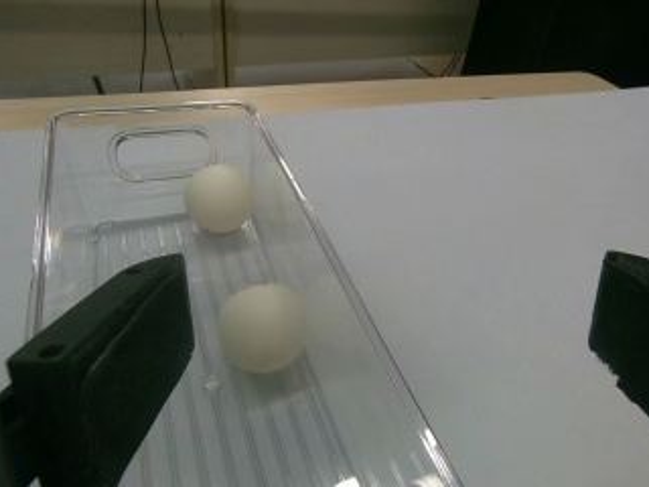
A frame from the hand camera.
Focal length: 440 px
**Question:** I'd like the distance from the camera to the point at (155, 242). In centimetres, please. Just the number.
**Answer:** 26.4

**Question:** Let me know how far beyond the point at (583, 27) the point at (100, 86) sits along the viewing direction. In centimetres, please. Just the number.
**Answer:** 26.2

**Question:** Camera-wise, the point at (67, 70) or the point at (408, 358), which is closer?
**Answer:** point at (408, 358)

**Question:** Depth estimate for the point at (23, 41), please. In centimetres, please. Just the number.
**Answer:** 121.5

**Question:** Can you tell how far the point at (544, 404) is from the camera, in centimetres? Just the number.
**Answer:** 21.2

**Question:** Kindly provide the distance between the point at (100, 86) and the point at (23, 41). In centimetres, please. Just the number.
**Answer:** 20.7

